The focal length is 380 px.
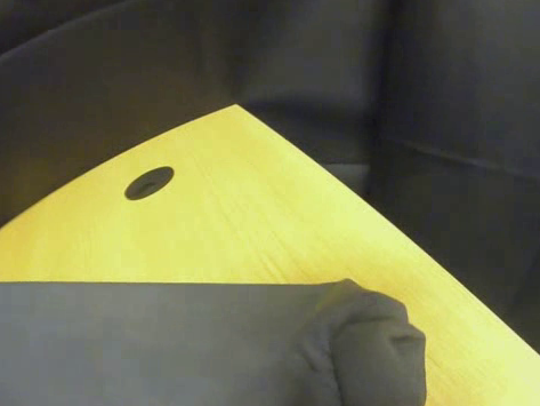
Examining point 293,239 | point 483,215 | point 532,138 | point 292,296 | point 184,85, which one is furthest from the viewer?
point 184,85

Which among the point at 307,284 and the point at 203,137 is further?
the point at 203,137

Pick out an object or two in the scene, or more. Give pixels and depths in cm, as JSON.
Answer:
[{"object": "wooden table", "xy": [267, 196], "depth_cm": 27.9}, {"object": "garment", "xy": [119, 380], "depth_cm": 16.9}]

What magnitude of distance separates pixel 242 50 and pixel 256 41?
0.021m

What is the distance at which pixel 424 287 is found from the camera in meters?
0.172

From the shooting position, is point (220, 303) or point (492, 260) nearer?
point (220, 303)

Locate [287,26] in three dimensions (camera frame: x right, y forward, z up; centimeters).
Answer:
(0.5, 41.5, 25.3)

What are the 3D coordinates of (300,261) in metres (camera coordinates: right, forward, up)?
(0.018, 0.212, -0.039)

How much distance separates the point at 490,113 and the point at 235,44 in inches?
12.08

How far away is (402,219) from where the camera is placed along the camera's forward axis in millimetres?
467

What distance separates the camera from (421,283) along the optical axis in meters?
0.174

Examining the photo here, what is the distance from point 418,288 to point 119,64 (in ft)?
1.317

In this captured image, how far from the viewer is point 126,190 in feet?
1.170

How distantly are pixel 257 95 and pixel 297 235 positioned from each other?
0.306 meters

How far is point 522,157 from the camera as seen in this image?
31.8 centimetres

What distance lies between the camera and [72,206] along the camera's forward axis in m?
0.373

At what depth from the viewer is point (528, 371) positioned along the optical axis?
116 millimetres

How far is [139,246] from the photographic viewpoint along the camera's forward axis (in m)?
0.269
